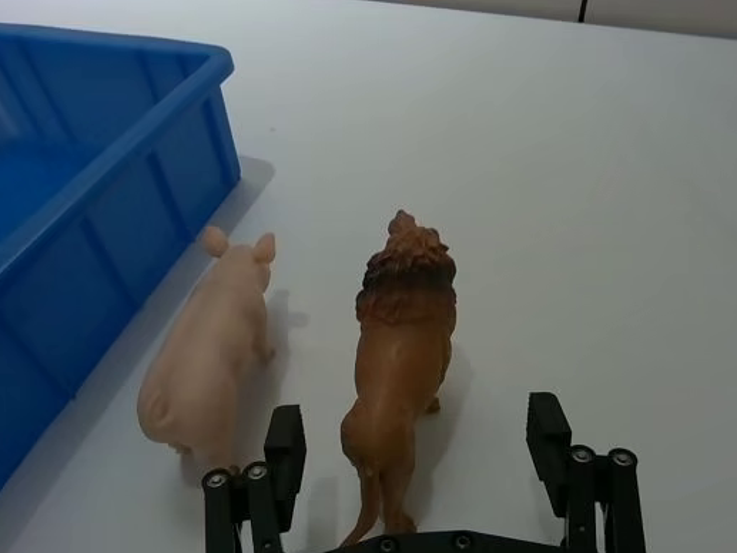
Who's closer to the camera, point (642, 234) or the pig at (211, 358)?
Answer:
Looks like the pig at (211, 358).
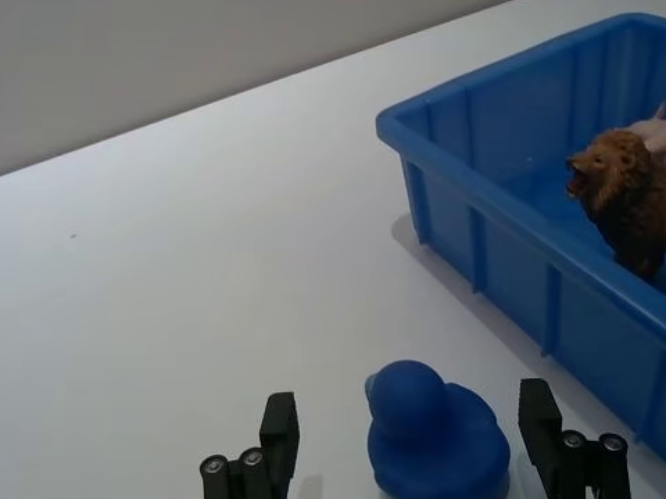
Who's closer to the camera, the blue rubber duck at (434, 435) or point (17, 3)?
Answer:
Looks like the blue rubber duck at (434, 435).
